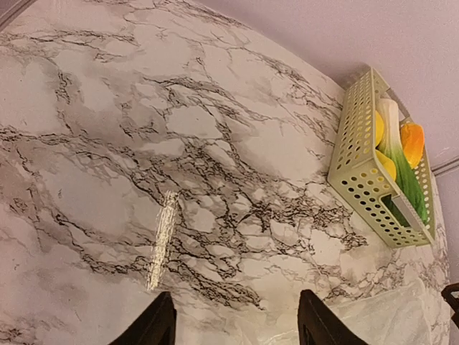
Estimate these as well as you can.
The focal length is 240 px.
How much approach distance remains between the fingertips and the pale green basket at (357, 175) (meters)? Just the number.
0.181
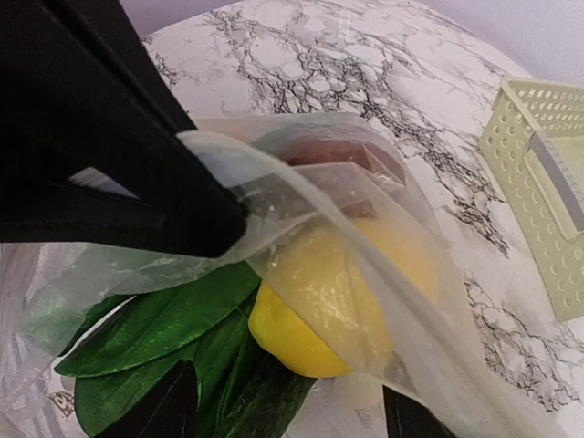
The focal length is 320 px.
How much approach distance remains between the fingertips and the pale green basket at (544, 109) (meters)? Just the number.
0.200
